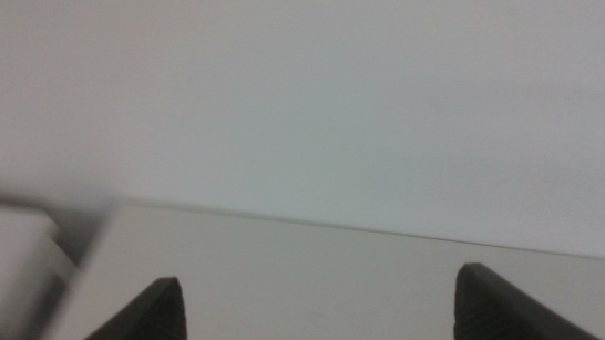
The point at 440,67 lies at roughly 404 millimeters from the camera.
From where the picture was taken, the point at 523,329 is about 87 millimeters away.
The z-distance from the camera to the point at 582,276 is 509 millimeters.
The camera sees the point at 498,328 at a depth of 97 millimeters.
